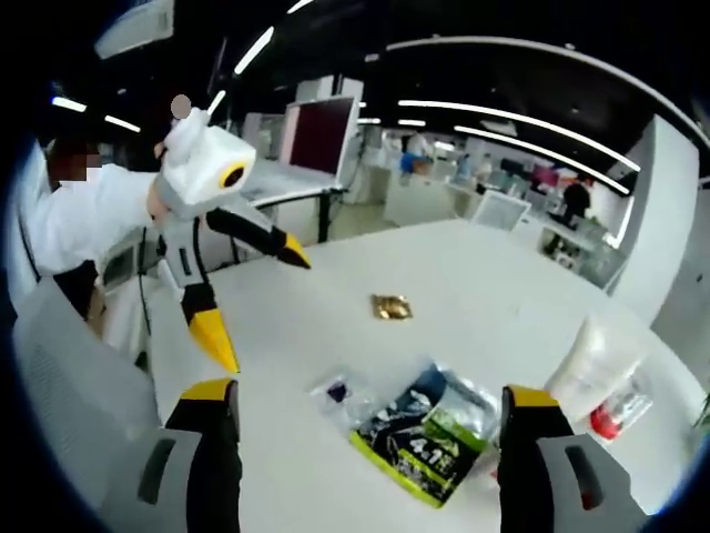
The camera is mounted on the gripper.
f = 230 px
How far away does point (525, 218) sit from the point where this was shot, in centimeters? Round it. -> around 180 cm
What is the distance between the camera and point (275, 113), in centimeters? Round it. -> around 310 cm
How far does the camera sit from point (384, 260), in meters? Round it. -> around 0.54 m
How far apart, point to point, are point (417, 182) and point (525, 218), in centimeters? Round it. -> around 127 cm
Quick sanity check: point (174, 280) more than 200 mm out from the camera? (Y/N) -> N
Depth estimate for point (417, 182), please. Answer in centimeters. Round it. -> around 251 cm
